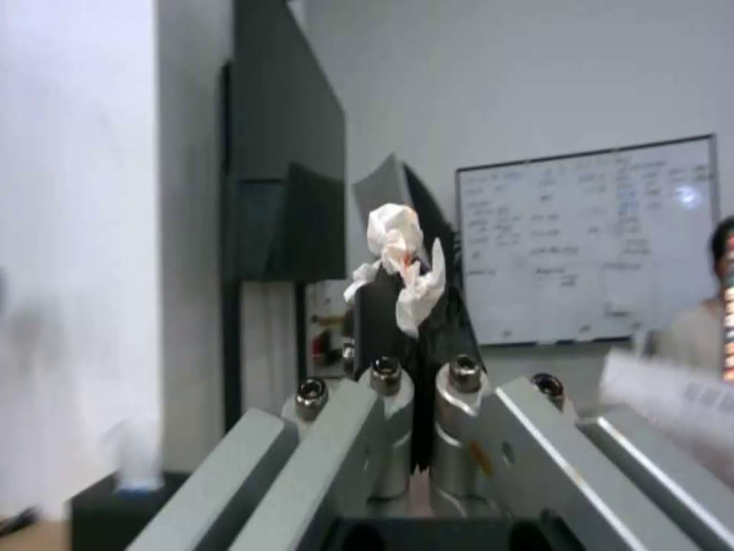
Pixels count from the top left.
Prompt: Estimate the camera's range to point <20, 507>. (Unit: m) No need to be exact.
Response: Looking through the camera, point <20, 507> is about 0.9 m away.

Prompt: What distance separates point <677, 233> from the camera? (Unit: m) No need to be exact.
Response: Measured from the camera, point <677, 233> is 2.3 m away.

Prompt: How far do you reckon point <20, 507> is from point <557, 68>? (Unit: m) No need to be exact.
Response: Between point <20, 507> and point <557, 68>, the distance is 2.9 m.

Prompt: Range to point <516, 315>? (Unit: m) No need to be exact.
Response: The z-distance from the camera to point <516, 315> is 2.5 m.

